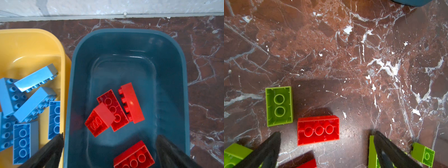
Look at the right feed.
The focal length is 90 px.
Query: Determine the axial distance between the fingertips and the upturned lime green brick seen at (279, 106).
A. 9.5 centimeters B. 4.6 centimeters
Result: B
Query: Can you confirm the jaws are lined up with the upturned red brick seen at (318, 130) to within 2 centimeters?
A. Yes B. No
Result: B
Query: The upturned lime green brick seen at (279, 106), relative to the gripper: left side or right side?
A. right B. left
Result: B
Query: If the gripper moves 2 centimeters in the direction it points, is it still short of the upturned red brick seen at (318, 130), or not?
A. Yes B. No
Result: A
